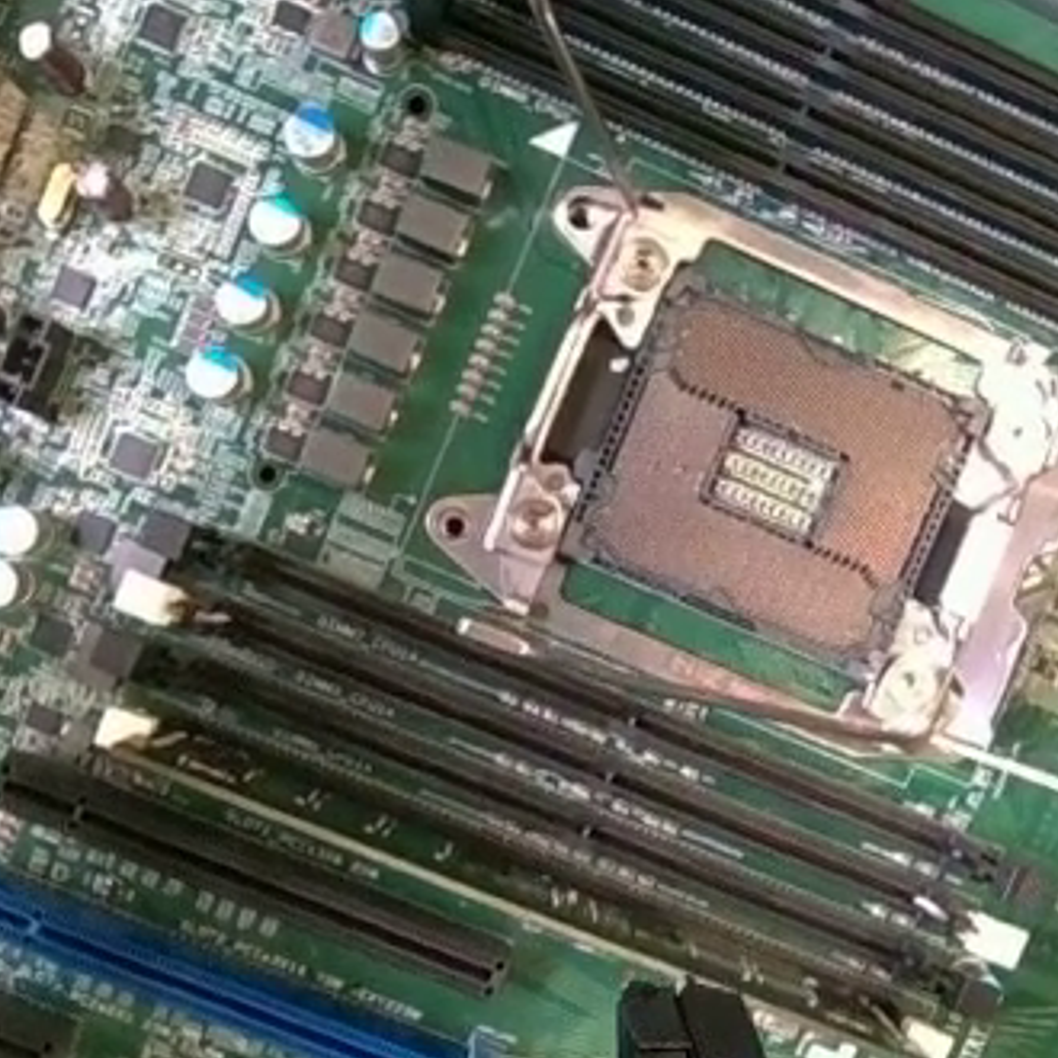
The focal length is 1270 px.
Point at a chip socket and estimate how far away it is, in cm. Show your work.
Pixel: (771, 476)
Opposite edges: (616, 412), (932, 546)
Size in the image = √((932 - 616)² + (546 - 412)²) = 343 px
Physical size ≈ 5.9 cm
Distance = focal length × physical size / size in the image = 1270 × 5.9 / 343 = 21.8 cm
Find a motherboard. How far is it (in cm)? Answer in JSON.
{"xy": [408, 588], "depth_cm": 21.6}
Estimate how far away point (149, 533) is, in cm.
19.4
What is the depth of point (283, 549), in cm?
21.4
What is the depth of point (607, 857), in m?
0.218
